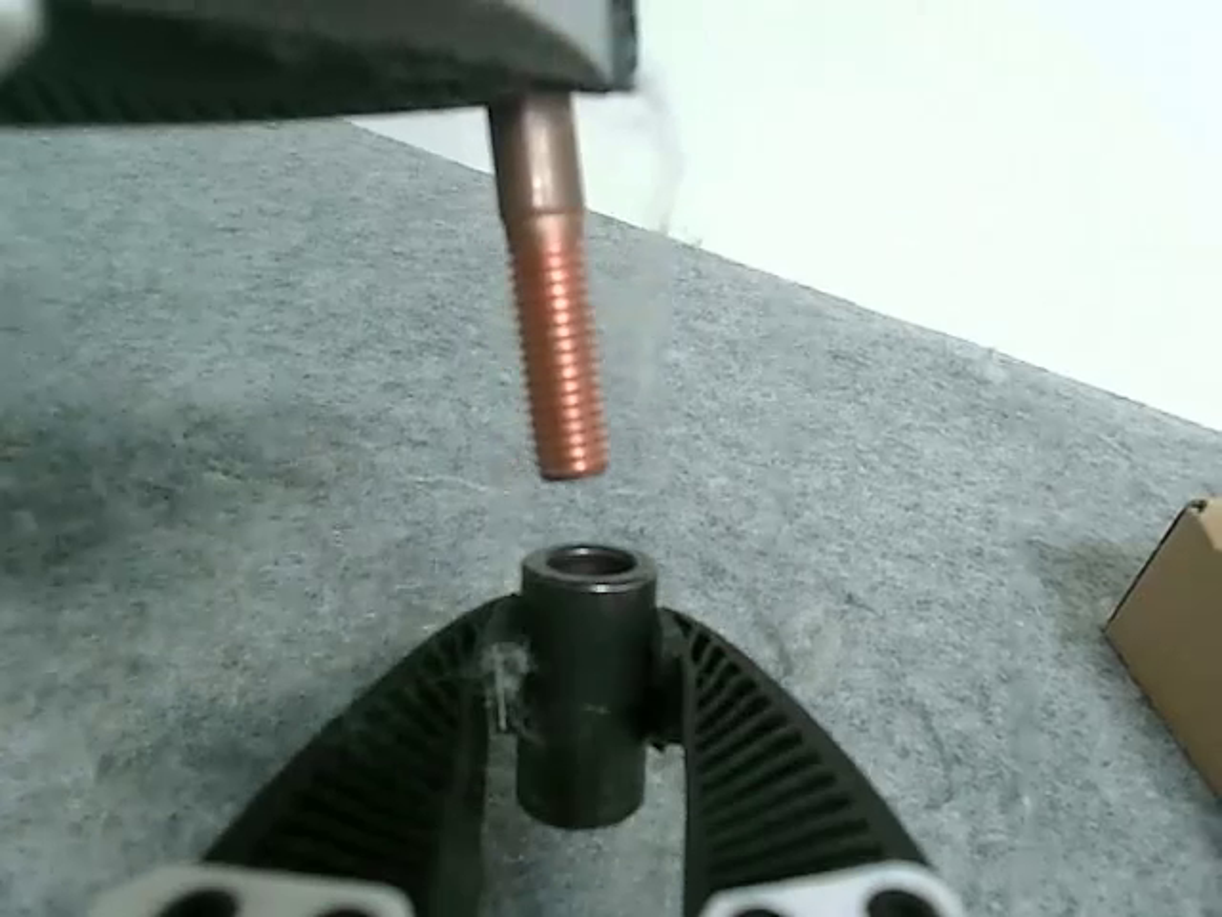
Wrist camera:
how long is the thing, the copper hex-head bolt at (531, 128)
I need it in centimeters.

I'd say 4.1 centimeters.

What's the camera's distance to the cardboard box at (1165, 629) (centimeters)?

It's 23.2 centimeters away.

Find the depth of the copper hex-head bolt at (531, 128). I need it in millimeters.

91 millimeters.

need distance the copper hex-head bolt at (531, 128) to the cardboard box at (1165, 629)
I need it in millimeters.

My estimate is 224 millimeters.

